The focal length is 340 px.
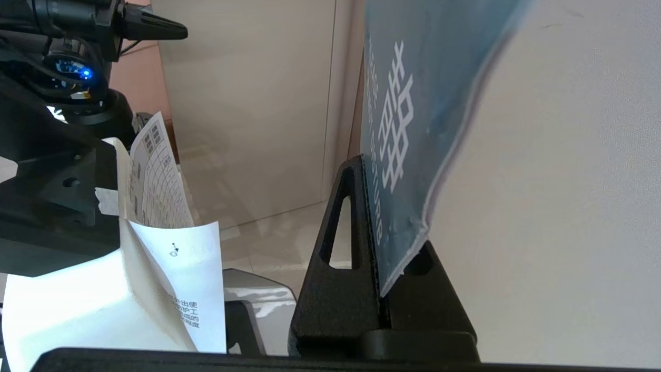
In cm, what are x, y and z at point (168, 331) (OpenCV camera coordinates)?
(-11.7, 10.4, 24.3)

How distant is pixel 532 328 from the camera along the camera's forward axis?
1.577 feet

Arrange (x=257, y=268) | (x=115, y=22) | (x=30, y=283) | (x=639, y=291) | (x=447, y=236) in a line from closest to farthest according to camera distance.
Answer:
(x=30, y=283)
(x=639, y=291)
(x=115, y=22)
(x=447, y=236)
(x=257, y=268)

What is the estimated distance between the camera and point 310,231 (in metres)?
1.140

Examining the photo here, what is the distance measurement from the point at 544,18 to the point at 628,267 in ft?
0.850

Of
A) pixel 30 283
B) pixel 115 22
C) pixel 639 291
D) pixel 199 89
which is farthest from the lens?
pixel 199 89

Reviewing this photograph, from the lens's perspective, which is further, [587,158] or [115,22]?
[115,22]

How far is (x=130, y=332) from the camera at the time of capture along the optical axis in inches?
8.42

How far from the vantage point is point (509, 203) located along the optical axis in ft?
1.453

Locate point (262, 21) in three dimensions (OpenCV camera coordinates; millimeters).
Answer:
(-142, -343, 706)

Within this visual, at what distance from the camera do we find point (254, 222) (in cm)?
115.6

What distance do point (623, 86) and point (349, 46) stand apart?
0.643m

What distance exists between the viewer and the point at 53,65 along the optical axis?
411mm

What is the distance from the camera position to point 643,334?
341 mm

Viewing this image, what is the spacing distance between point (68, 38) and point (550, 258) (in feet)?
2.095

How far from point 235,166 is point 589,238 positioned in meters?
0.811

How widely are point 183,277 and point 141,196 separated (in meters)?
0.081

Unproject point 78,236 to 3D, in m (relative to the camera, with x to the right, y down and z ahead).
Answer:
(-0.135, 0.027, 0.181)

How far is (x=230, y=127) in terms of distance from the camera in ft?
2.806

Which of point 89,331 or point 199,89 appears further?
point 199,89

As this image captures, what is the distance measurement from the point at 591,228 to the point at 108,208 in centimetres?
43.7

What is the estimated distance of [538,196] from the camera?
40.0 centimetres

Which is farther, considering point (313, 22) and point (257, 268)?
point (257, 268)
